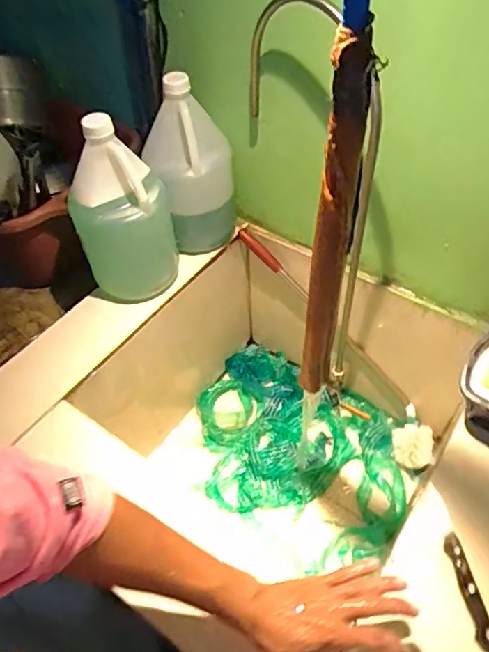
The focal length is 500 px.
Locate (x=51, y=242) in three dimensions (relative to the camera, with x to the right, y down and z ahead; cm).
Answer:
(-34.5, -15.0, 90.0)

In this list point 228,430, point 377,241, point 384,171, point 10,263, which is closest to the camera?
point 384,171

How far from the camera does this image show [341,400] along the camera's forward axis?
1.123 metres

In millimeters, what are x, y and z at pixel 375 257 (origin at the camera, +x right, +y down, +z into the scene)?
(223, -117, 858)

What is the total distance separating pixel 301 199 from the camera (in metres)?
1.030

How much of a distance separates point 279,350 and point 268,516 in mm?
403

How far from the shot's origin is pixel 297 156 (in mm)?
941

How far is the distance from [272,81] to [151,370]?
0.640 metres

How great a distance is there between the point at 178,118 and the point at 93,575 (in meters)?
0.676

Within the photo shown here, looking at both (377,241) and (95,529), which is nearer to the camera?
(95,529)

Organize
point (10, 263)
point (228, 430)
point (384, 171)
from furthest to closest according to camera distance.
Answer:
1. point (228, 430)
2. point (10, 263)
3. point (384, 171)

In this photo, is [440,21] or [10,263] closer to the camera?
[440,21]

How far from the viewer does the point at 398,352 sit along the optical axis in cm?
128.4

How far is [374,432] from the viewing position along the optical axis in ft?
3.509

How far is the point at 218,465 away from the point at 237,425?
93 millimetres

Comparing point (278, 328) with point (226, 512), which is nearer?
point (226, 512)

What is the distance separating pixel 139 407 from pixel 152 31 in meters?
0.764

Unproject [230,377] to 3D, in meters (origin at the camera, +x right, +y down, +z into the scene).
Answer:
(-0.034, 0.123, 1.211)

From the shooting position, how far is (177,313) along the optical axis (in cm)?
105.1

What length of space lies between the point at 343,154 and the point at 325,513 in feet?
2.493

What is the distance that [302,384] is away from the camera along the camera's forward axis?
0.781 m

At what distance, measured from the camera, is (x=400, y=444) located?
105.1 cm

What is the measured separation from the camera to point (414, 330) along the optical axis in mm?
1244
